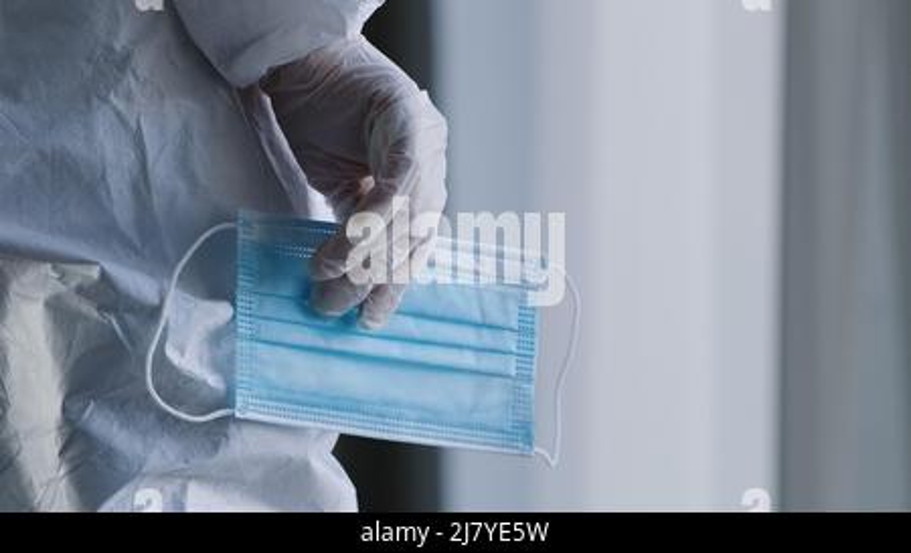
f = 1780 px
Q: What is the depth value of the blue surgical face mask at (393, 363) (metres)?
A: ~0.914 m
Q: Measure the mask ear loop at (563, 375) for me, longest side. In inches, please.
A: ~4.2 in
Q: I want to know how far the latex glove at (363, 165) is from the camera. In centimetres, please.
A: ~93.0 cm
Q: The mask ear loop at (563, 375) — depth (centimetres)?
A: ~100.9 cm
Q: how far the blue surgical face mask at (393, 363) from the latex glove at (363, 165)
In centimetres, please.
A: ~10.5 cm
